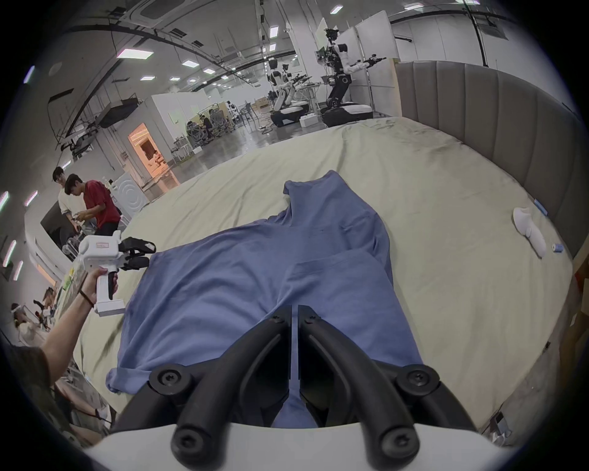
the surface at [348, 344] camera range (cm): 7
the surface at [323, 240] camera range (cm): 28
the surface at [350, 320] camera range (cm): 18
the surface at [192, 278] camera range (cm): 31
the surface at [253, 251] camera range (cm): 32
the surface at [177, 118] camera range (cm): 485
